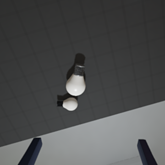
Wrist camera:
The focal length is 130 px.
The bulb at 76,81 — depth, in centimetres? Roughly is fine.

Its depth is about 33 centimetres.

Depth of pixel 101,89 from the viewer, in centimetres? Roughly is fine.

Pixel 101,89 sits about 38 centimetres away.

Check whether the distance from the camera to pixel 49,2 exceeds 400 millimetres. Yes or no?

No

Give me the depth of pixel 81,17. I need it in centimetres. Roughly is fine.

I'd estimate 32 centimetres.

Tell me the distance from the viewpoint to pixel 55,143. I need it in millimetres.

Close to 1452 millimetres.

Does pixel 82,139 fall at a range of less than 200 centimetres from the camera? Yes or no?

Yes

